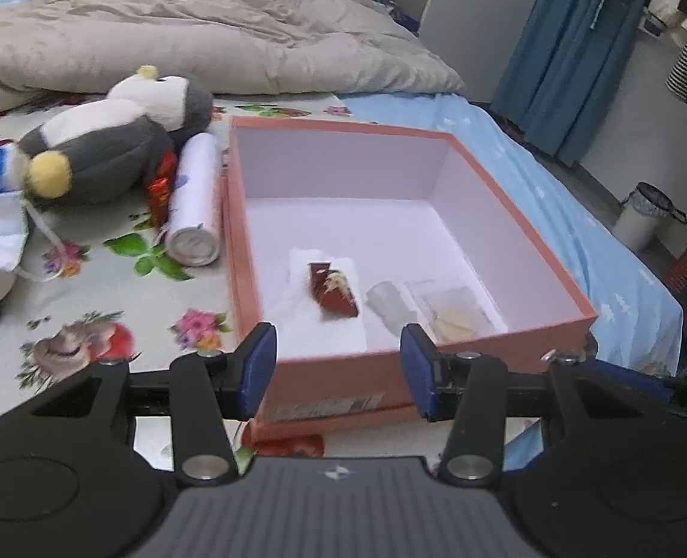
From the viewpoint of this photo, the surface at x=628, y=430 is 6.5 centimetres away.
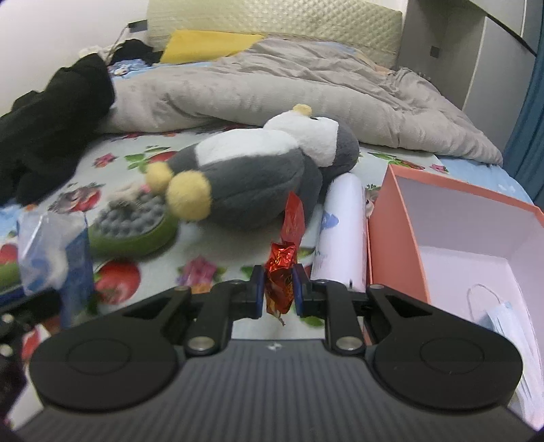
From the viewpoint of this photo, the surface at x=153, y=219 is 27.5 centimetres away.
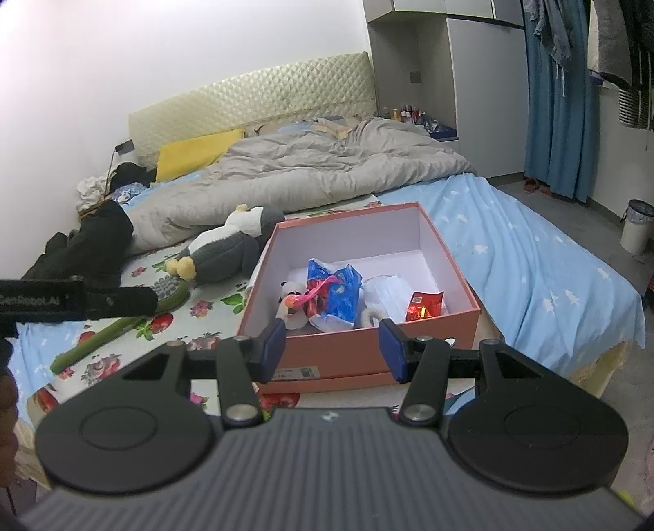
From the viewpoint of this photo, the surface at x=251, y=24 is 164.7 centimetres away.
